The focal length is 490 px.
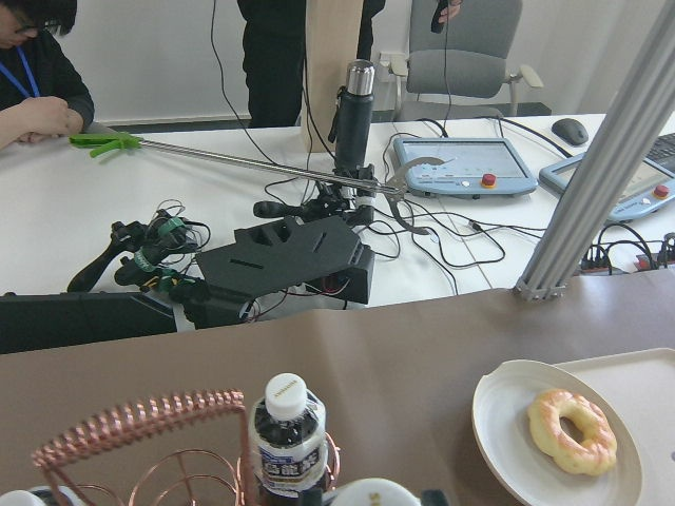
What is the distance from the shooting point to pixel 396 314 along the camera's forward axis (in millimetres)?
719

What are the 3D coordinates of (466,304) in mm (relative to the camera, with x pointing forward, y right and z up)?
(746, 195, -74)

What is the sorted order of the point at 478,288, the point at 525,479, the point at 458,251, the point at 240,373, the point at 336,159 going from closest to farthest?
the point at 525,479
the point at 240,373
the point at 478,288
the point at 458,251
the point at 336,159

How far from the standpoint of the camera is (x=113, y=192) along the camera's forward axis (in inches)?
40.33

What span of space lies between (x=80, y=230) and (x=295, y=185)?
444 millimetres

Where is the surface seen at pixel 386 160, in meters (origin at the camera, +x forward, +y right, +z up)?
(1.232, 0.122, 0.239)

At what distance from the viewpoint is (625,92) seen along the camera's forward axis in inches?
21.82

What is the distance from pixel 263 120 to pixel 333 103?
19.99 inches

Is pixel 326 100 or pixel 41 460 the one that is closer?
pixel 41 460

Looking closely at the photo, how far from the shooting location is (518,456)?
0.561 m

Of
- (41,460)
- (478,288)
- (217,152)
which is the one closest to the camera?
(41,460)

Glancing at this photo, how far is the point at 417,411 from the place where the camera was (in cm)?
61.0

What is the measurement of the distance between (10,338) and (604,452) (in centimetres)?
75.1

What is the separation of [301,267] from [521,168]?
2.312 ft

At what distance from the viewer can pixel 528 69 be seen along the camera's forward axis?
210.5cm

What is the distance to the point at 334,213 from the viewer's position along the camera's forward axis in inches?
38.02

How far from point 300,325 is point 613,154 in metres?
0.457

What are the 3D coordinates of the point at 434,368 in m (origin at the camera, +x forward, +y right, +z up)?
(0.658, 0.129, -0.151)

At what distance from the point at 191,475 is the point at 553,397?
17.18 inches

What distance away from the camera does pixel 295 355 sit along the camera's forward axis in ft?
2.141

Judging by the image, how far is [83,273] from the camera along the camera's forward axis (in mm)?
812

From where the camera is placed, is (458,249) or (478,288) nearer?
(478,288)

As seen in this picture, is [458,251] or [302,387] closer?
[302,387]
